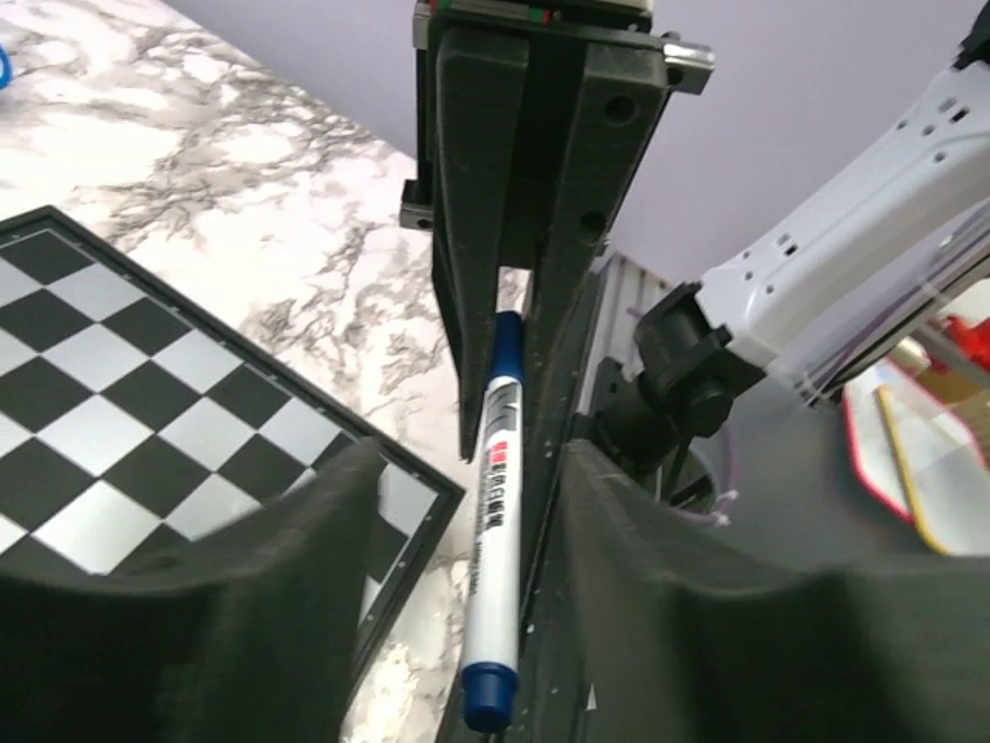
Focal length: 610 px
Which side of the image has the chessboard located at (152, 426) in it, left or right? left
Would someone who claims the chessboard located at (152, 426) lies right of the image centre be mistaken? yes
